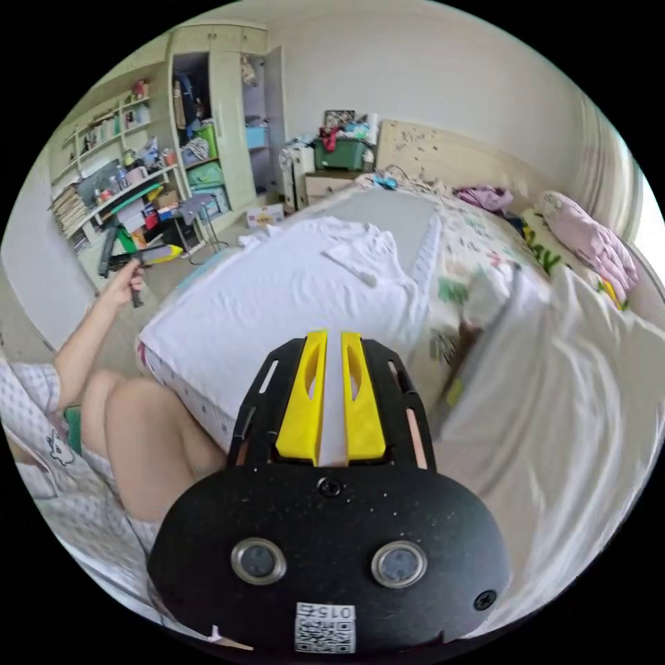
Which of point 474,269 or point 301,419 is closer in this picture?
point 301,419

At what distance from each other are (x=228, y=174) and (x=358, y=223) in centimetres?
202.2

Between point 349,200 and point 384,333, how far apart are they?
0.91 metres

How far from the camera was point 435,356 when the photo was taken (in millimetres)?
331

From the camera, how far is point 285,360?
0.310 ft

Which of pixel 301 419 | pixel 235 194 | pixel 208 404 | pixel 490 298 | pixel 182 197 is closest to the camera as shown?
pixel 301 419

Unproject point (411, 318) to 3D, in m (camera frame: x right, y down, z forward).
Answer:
(0.160, -0.038, 0.377)

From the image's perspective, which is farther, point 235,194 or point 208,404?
point 235,194

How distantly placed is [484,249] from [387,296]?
62.5cm

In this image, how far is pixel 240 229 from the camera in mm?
1808

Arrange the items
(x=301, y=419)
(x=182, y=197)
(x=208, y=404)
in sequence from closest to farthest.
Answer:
(x=301, y=419) → (x=208, y=404) → (x=182, y=197)

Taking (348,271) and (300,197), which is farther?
(300,197)

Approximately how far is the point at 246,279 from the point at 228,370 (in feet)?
0.84

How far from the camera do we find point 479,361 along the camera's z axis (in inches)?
7.66

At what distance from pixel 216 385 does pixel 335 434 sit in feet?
0.69

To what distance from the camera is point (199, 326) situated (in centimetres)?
36.4

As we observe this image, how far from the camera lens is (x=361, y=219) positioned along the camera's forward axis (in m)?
0.70

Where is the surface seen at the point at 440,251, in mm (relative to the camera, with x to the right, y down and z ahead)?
(371, -293, 569)

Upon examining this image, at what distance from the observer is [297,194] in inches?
67.38

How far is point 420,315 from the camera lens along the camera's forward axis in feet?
1.27

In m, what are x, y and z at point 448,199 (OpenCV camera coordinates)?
(0.899, -1.057, 1.127)

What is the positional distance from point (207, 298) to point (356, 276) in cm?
37.2

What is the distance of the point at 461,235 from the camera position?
0.69m
